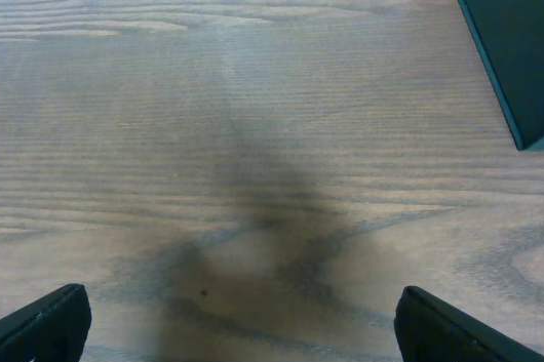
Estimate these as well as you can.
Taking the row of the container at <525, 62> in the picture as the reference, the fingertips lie below it.
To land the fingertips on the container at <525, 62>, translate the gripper 18.3 cm to the right, 5.0 cm up and 15.4 cm forward.
